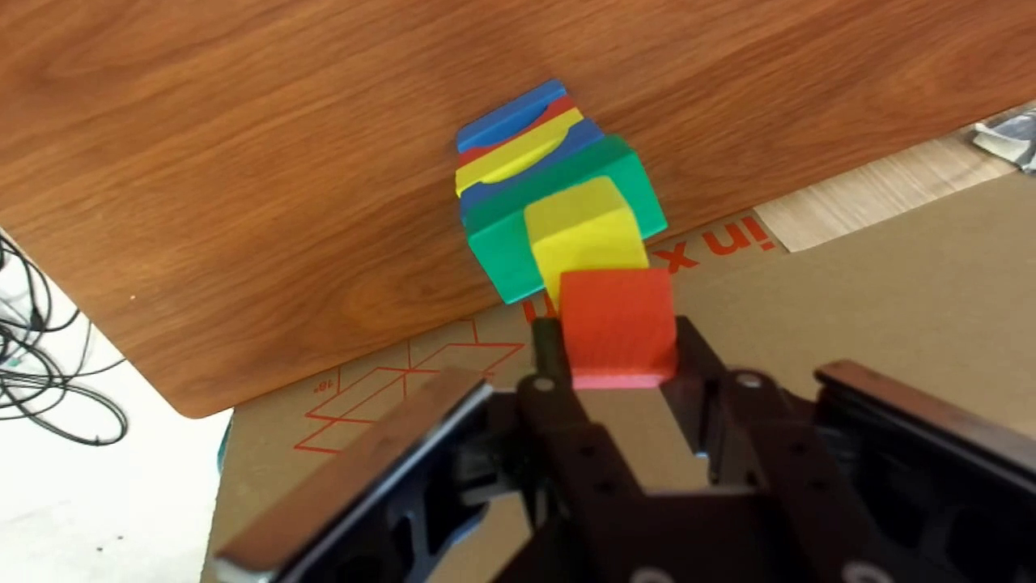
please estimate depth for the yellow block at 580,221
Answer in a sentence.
Along the camera's viewing axis, the yellow block at 580,221 is 0.168 meters out.

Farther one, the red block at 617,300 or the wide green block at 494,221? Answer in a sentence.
As for the red block at 617,300 and the wide green block at 494,221, the farther away is the wide green block.

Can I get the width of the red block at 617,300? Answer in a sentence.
The red block at 617,300 measures 0.030 meters across.

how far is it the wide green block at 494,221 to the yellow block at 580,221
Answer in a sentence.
As the crow flies, the wide green block at 494,221 to the yellow block at 580,221 is 0.040 meters.

